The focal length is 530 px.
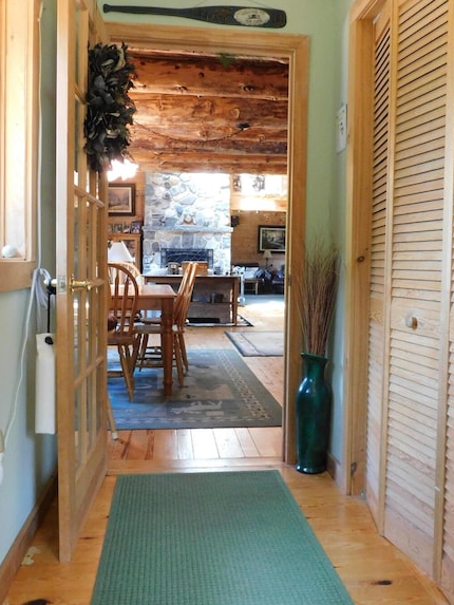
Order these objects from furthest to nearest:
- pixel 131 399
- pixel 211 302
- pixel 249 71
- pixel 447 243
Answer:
pixel 211 302 > pixel 249 71 > pixel 131 399 > pixel 447 243

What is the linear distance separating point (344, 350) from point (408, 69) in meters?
1.14

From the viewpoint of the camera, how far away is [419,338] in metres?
1.70

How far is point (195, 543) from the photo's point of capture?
188cm

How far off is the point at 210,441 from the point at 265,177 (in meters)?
10.1

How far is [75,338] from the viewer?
6.24 feet

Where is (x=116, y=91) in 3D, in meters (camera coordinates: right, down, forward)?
(-0.42, -0.81, 2.05)

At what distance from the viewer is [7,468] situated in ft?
5.49

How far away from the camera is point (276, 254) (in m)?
14.0

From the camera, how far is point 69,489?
1.77m

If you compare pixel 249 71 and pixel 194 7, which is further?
pixel 249 71

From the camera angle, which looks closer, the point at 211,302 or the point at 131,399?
the point at 131,399

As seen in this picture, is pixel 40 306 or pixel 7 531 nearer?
pixel 7 531

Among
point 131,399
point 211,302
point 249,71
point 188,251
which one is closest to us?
point 131,399

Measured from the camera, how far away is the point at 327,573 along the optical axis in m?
1.69

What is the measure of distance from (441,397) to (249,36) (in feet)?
6.29

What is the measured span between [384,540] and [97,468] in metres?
1.20

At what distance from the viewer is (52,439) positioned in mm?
2254

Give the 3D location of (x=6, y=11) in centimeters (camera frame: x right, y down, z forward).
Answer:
(-72, -96, 177)

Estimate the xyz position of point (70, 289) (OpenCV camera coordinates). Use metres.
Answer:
(-0.50, -0.04, 1.73)

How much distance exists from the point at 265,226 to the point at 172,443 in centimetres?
1137

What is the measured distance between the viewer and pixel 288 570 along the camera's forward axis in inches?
67.1

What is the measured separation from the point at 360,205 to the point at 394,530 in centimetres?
126
